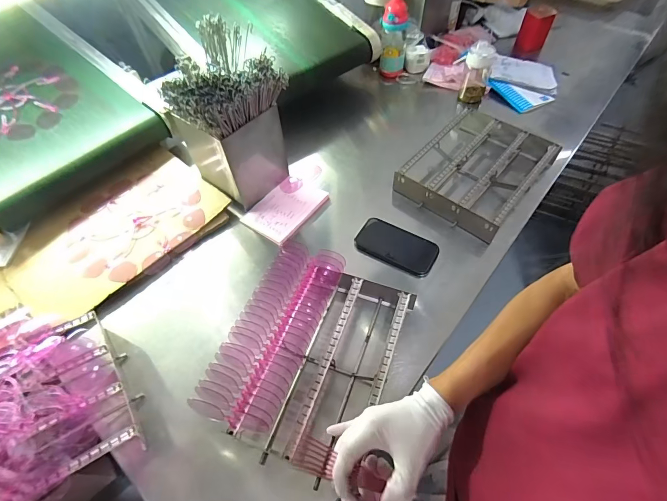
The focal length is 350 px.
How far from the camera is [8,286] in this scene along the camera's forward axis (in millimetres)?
687

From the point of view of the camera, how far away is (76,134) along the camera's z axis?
0.796 meters

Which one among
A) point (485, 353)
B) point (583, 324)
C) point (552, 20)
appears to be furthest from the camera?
point (552, 20)

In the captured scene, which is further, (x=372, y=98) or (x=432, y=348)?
(x=372, y=98)

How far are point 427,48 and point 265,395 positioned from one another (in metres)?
1.126

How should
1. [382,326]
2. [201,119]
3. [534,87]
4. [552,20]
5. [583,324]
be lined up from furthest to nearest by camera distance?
1. [552,20]
2. [534,87]
3. [382,326]
4. [201,119]
5. [583,324]

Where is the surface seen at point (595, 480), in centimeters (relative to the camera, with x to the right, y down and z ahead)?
(17.7, 15.5, 23.6)

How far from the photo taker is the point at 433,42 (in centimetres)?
113.9

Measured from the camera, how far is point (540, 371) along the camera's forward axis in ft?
1.081

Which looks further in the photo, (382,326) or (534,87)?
(534,87)

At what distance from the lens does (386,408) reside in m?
0.428

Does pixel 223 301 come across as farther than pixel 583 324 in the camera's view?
Yes

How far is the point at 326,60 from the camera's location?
977 mm

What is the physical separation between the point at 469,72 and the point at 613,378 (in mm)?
996

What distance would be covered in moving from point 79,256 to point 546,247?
70.39 inches

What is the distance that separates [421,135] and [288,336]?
98.8 cm

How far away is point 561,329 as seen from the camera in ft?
1.009

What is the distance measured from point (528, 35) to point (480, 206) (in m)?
0.757

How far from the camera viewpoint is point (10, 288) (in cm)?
68.5

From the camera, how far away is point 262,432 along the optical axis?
0.553 meters

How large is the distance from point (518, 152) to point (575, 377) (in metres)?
0.723

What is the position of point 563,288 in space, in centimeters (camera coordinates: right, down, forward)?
(26.8, 4.4, 40.8)

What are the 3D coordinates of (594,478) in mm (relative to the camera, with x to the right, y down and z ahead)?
(177, 155, 238)
